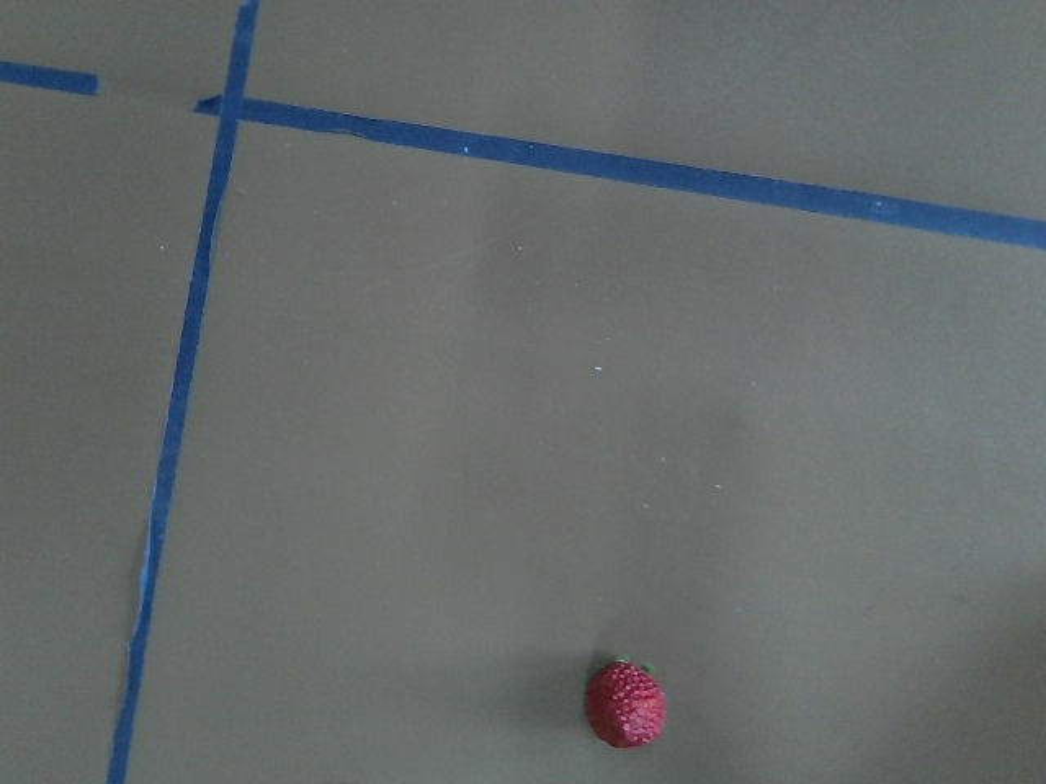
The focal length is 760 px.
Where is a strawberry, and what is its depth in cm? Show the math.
Position in the image: (623, 694)
Edges: (585, 703), (664, 703)
Apparent size = 664 − 585 = 79 px
Actual size ≈ 3.0 cm
Distance = focal length × actual size ÷ apparent size = 760 × 3.0 ÷ 79 = 28.9 cm
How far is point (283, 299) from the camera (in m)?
0.336
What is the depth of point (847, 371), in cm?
28.9
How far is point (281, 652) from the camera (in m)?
0.342
